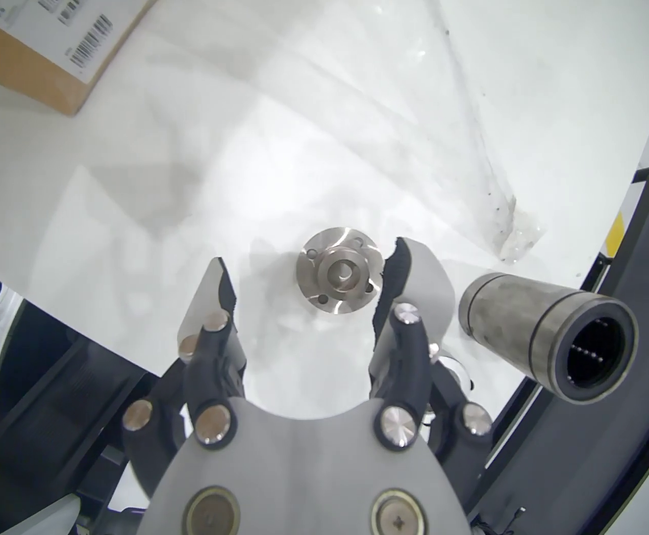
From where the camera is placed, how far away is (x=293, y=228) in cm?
15.9

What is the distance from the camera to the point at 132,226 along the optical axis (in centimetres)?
15.4

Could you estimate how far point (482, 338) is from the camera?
6.23 inches

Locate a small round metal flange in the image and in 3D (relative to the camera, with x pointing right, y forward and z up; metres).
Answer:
(341,278), at (0.010, 0.160, -0.007)

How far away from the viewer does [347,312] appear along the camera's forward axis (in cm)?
16.6

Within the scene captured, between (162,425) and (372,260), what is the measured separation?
131 mm

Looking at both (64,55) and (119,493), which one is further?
(119,493)

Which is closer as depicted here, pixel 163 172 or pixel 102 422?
pixel 163 172

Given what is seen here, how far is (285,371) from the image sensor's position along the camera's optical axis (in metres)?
0.173

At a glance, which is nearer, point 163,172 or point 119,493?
point 163,172

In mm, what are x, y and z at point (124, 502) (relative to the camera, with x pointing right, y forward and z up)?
(-386, 420, -457)

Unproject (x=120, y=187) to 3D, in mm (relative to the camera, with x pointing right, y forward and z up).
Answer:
(-135, 150, 53)

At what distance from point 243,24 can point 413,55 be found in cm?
11.0

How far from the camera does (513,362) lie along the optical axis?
0.455 ft

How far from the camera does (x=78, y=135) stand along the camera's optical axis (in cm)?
14.3

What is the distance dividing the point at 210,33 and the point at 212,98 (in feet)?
0.138

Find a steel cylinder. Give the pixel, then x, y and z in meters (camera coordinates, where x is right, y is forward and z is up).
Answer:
(548, 340), at (0.103, 0.110, -0.034)

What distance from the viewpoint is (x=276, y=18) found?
140 mm

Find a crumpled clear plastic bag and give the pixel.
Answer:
(513, 237)

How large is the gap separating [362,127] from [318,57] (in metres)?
0.052
